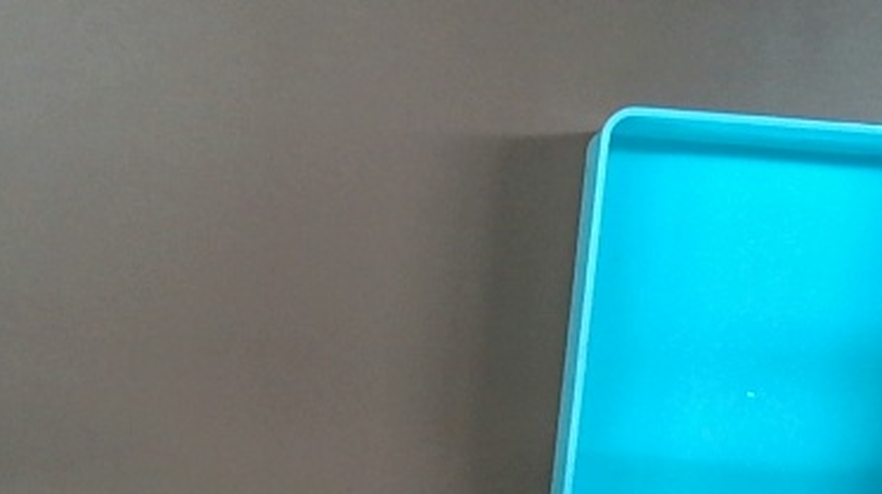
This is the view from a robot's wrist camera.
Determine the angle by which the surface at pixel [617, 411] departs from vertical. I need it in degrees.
about 90 deg
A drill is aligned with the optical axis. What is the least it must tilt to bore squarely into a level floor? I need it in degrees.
about 6 deg
